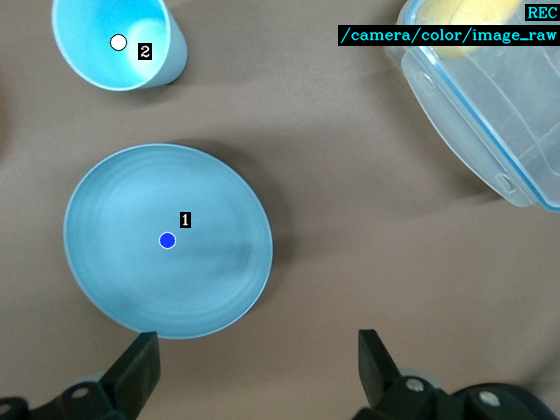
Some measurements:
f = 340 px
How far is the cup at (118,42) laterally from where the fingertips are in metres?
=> 0.127 to the left
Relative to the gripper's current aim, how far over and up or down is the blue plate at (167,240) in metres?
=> 0.104 to the left; 0.009 up
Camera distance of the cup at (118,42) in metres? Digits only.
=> 0.286
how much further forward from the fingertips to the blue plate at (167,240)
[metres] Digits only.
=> 0.184
